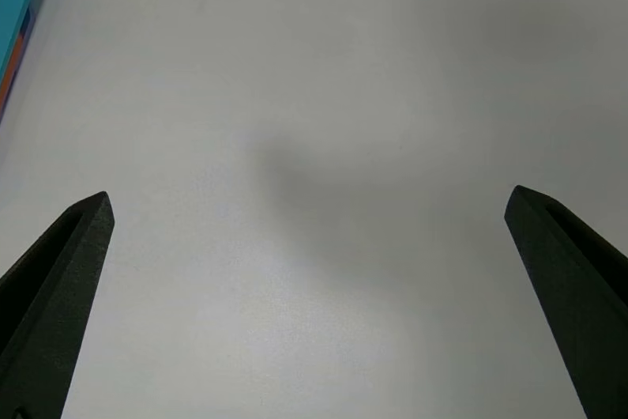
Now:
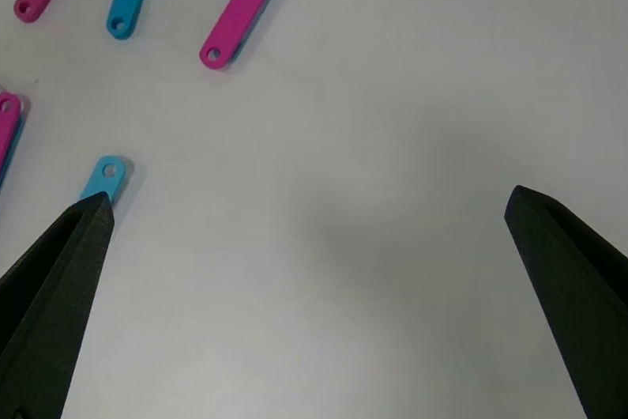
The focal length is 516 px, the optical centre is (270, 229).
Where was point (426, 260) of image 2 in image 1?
[490, 63]
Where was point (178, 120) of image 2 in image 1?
out of view
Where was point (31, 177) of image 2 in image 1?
out of view
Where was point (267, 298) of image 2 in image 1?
[252, 136]
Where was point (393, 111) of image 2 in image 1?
out of view
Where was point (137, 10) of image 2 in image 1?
out of view
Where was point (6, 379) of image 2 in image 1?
on the gripper
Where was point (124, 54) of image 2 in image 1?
out of view
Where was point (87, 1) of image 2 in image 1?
out of view
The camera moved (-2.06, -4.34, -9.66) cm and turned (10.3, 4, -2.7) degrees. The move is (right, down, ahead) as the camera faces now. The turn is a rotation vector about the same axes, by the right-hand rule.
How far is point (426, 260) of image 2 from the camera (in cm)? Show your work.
Same point in image 1: (490, 63)
Lens distortion: small
With the camera's turn undone = (490, 63) rotated by (-10.3, -4, 2.7) degrees = (446, 173)
Disparity in y = 173 - 260 = -87 px
Pixels from centre = 173 - 229 = -56 px
Depth = (focal length · move down - pixels from centre · move ahead) / disparity = (516 · (-4.34) - (-56) · (-9.66)) / (-87) = (-2239.44 - 540.96) / (-87) = -2780.4 / (-87) = 32.0 cm
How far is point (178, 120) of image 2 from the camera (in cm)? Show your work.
Same point in image 1: out of view, so can't triangulate
Depth ≈ 34.6 cm
